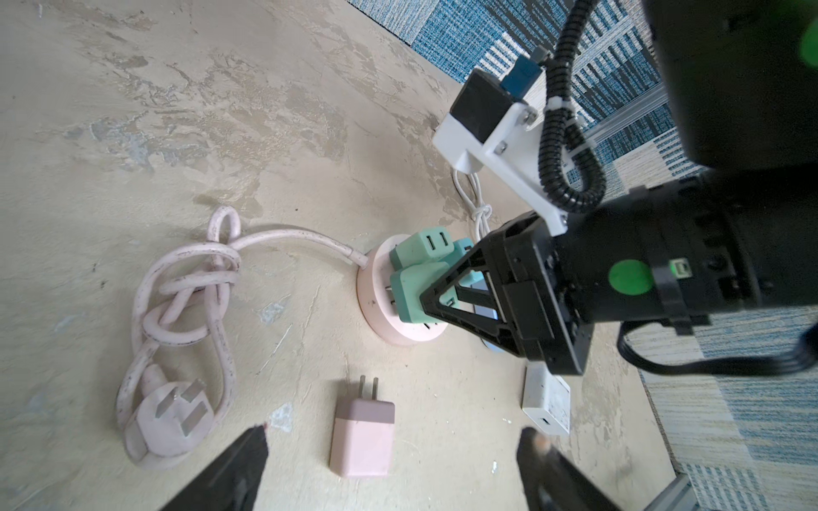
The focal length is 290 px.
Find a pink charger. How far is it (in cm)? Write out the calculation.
Location: (364, 417)
Endpoints: (334, 424), (394, 430)
Size in the image = sqrt((394 - 334)^2 + (430 - 424)^2) = 60 px
Physical size: about 4.5 cm
Depth = focal length * physical size / size in the image = 290 * 4.5 / 60 = 21.8 cm
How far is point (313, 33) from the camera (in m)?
0.372
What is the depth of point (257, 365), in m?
0.204
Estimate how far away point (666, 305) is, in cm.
11.9
